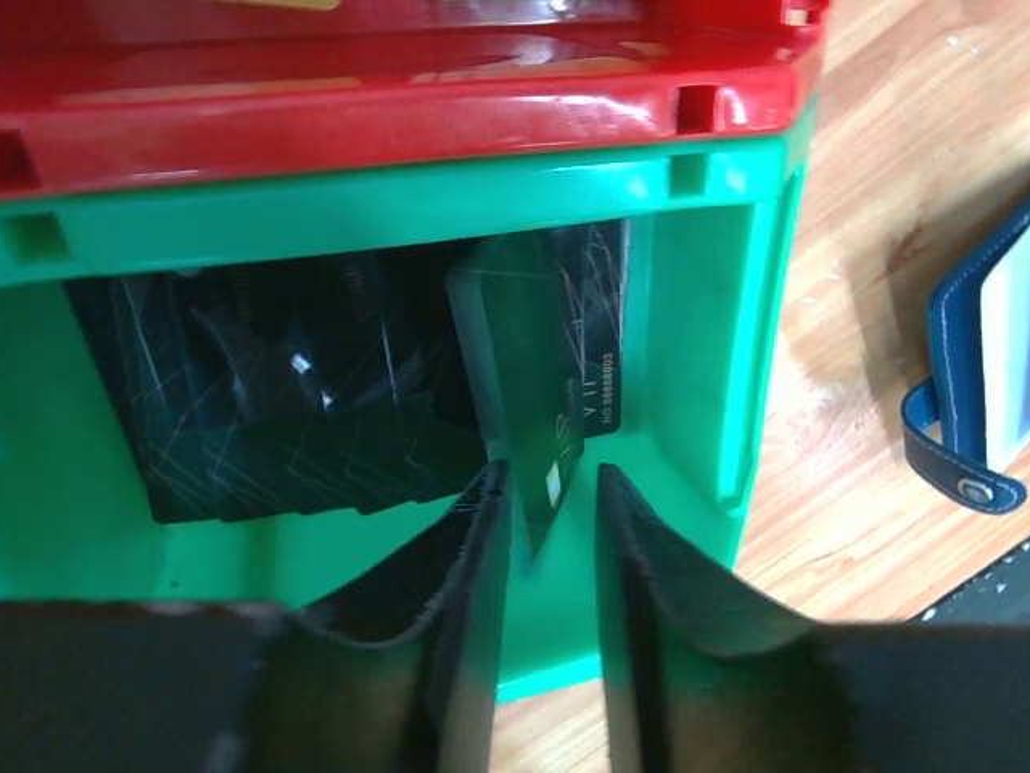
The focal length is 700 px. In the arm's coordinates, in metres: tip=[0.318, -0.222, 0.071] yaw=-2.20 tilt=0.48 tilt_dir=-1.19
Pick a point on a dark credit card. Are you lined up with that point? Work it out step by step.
Dark credit card: at (546, 356)
Where the gripper would land: (531, 432)
Error right in the picture: about 0.005 m
Error up in the picture: about 0.017 m
Picture right, in the arm's axes = (cos(yaw), sin(yaw)) = (cos(-2.20), sin(-2.20)) = (-0.589, -0.808)
Picture up, in the arm's axes = (-sin(yaw), cos(yaw)) = (0.808, -0.589)
Move = error right * picture right + error up * picture up = 0.005 * (-0.589, -0.808) + 0.017 * (0.808, -0.589) = (0.011, -0.014) m
Target = tip + move = (0.318, -0.222) + (0.011, -0.014) = (0.329, -0.236) m
Length of the move = sqrt(0.011^2 + (-0.014)^2) = 0.018 m
Lined up (within 0.02 m)? 0.018 < 0.02, so yes
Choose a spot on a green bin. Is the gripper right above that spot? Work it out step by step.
Green bin: at (348, 200)
Where the gripper would land: (531, 432)
Error right in the picture: about -0.035 m
Error up in the picture: about 0.065 m
Picture right, in the arm's axes = (cos(yaw), sin(yaw)) = (cos(-2.20), sin(-2.20)) = (-0.589, -0.808)
Picture up, in the arm's axes = (-sin(yaw), cos(yaw)) = (0.808, -0.589)
Move = error right * picture right + error up * picture up = -0.035 * (-0.589, -0.808) + 0.065 * (0.808, -0.589) = (0.073, -0.010) m
Target = tip + move = (0.318, -0.222) + (0.073, -0.010) = (0.391, -0.232) m
Length of the move = sqrt(0.073^2 + (-0.010)^2) = 0.074 m
Lined up (within 0.02 m)? 0.074 >= 0.02, so no
